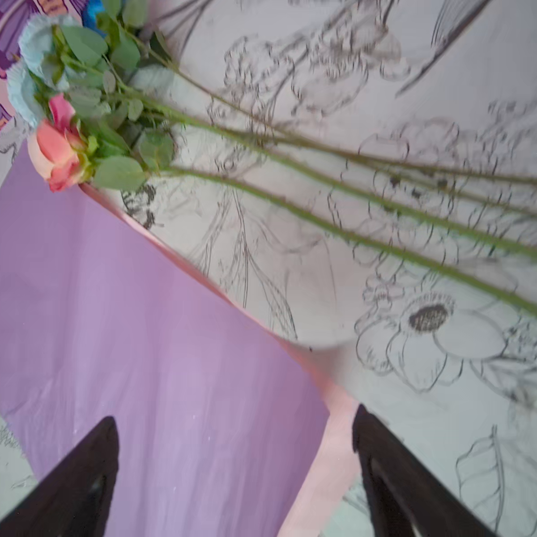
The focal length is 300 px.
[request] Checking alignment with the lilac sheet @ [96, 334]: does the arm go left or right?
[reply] Left
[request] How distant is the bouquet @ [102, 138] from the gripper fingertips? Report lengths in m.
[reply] 0.328 metres
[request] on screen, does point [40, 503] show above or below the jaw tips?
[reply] Below
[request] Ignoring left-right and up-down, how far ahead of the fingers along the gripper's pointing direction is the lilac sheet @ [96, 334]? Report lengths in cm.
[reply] 19.2 centimetres
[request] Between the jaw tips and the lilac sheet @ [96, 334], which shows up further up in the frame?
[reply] The lilac sheet @ [96, 334]
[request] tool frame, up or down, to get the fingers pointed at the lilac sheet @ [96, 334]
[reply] Down
